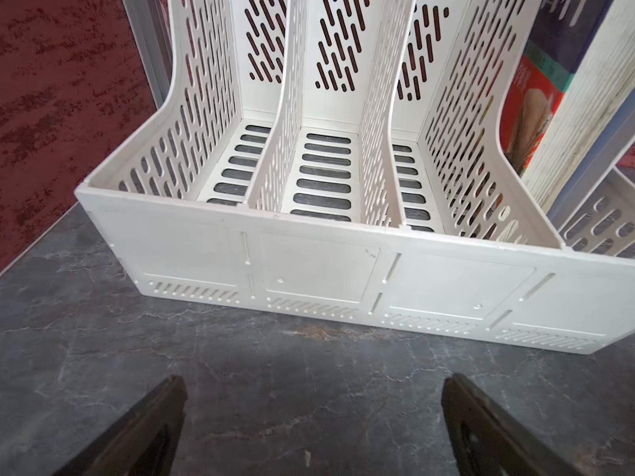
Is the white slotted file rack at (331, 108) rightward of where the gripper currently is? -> yes
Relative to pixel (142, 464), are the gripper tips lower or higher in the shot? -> higher
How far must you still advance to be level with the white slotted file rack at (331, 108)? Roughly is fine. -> about 12 inches
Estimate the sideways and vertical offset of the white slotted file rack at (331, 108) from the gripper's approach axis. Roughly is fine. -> right by 1 inch / up by 3 inches
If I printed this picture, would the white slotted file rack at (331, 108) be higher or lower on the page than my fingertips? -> higher
